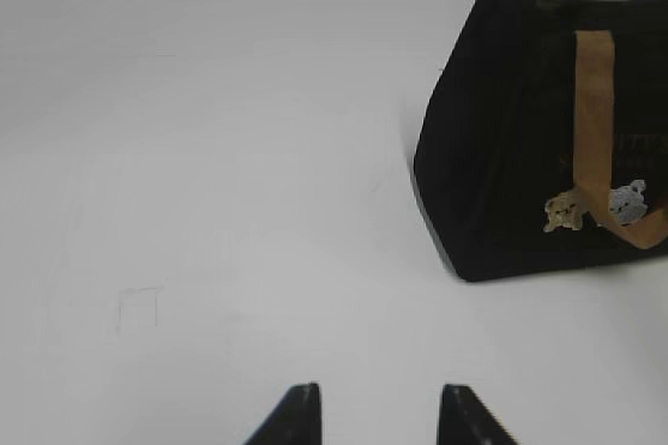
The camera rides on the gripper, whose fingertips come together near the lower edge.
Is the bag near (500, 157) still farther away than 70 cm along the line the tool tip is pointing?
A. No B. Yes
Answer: A
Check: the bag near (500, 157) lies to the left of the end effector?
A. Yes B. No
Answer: B
